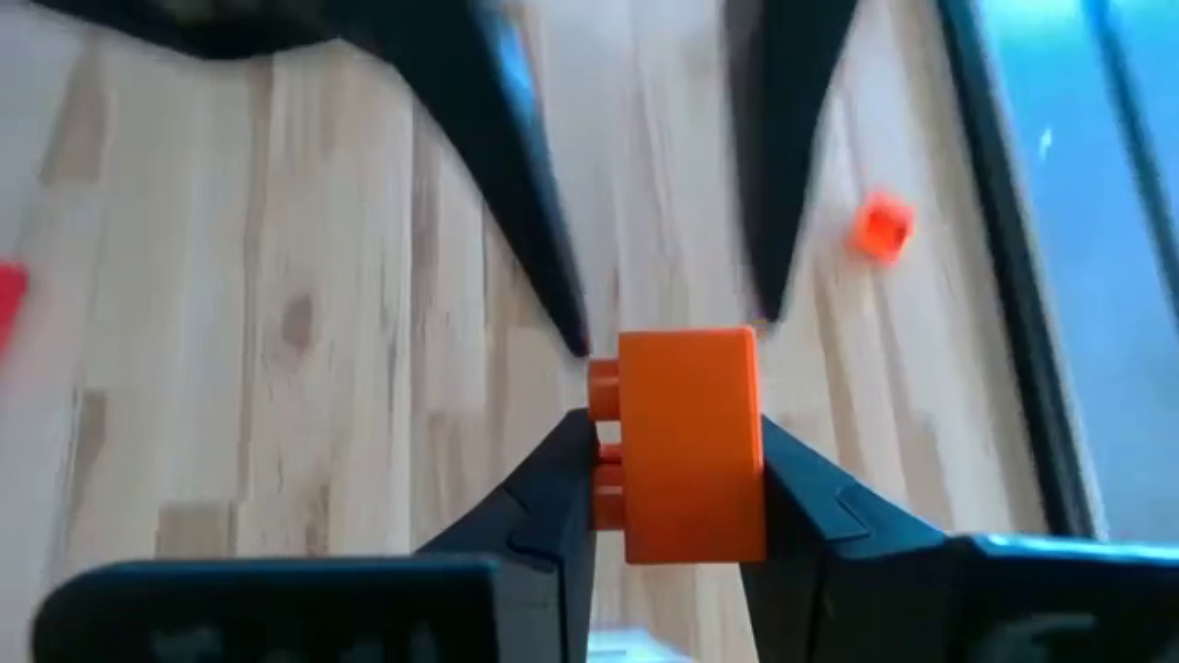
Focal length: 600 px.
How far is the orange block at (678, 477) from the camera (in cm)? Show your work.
True size ≈ 3.2 cm
Edges: (672, 330), (682, 562)
Size in pixels = sqrt((682 - 672)^2 + (562 - 330)^2) = 232 px
Distance from the camera = focal length * true size / size in pixels = 600 * 3.2 / 232 = 8.3 cm
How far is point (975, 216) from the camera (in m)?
0.45
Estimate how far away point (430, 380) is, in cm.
36.1
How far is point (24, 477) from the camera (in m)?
0.32
